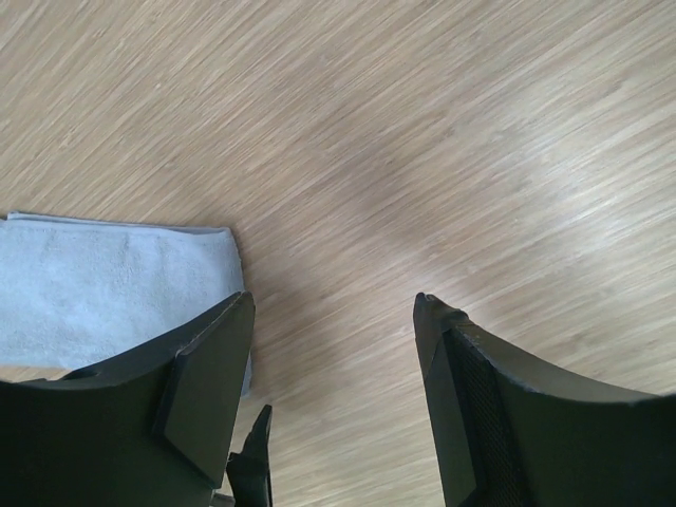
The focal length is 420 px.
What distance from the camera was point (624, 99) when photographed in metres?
0.233

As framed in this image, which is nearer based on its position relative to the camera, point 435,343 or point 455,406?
point 455,406

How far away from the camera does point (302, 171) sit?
29.0 centimetres

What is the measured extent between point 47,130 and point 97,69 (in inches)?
2.87

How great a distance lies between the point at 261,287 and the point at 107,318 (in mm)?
157

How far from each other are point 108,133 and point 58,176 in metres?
0.066

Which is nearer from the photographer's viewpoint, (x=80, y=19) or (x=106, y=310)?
(x=80, y=19)

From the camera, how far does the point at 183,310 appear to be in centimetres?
34.4

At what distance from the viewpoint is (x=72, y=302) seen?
1.216 feet

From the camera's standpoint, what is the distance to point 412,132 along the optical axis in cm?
26.6

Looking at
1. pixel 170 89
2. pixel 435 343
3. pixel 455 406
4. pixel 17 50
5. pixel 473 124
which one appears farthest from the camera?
pixel 17 50

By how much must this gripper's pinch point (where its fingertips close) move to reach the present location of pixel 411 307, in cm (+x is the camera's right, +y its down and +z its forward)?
(5.4, 2.1, 14.5)

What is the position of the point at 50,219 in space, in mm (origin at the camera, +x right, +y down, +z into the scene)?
(-252, -30, 357)

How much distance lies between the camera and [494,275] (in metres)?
0.274

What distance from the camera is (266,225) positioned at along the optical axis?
1.007ft

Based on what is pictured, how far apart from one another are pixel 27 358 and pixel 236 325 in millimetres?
401

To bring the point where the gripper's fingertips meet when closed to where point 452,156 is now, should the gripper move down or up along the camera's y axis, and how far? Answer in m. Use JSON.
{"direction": "up", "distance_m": 0.079}

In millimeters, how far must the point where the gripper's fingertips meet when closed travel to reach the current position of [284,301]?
175

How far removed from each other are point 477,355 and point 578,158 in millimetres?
209

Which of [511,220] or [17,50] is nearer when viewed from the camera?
[511,220]

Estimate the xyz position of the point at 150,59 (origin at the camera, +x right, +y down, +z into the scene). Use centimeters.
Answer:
(-13.8, -14.1, 29.9)

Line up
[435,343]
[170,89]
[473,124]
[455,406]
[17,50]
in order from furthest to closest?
[17,50], [170,89], [473,124], [435,343], [455,406]

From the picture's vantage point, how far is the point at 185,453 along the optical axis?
86 millimetres

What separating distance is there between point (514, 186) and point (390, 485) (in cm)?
25.3

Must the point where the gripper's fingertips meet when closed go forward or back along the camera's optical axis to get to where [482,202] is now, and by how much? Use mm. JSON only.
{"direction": "forward", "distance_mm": 116}

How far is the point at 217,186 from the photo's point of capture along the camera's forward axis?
0.310 meters

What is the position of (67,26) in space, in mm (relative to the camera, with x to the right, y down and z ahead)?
(-206, -171, 310)
